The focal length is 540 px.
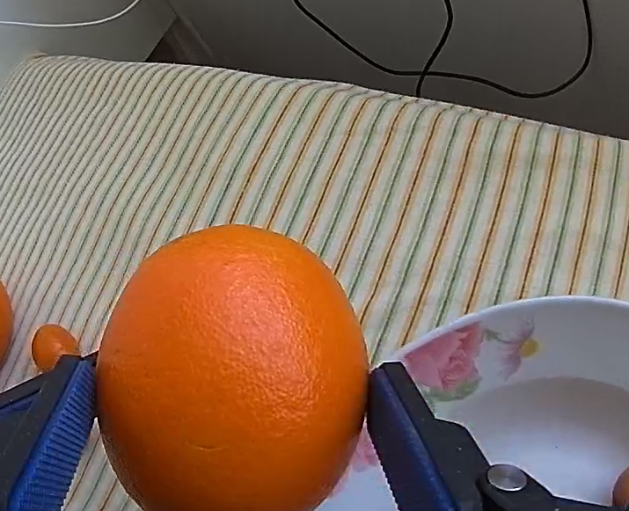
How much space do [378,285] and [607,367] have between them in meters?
0.095

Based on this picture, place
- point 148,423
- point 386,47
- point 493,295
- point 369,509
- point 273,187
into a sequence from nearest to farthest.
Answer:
1. point 148,423
2. point 369,509
3. point 493,295
4. point 273,187
5. point 386,47

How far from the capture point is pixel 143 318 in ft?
0.338

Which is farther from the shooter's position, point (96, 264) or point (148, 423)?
point (96, 264)

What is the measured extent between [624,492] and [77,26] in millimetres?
506

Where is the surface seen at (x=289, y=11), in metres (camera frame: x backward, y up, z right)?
(-0.426, 0.205, -0.016)

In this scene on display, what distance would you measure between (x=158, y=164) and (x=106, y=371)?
0.618ft

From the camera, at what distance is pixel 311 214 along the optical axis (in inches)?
9.27

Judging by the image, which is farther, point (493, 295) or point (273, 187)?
point (273, 187)

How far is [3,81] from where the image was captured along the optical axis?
378 mm

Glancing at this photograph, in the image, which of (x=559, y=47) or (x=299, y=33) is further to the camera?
(x=299, y=33)

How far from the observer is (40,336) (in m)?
0.229

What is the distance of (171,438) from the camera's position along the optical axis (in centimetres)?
9.5

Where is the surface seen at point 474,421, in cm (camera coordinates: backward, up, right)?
(-16.7, -5.4, 5.4)

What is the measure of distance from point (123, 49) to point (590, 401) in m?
0.495

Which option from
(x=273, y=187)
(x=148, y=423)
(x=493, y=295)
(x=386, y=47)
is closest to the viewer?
(x=148, y=423)

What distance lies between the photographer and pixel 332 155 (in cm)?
24.5

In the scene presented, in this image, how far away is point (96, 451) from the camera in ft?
0.709

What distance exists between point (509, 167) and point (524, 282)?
51mm

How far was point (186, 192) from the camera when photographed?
0.259 metres

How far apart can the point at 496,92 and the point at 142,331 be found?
1.312ft

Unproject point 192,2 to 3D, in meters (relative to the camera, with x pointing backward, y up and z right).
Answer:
(-0.475, 0.246, -0.112)

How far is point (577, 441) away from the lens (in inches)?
6.24
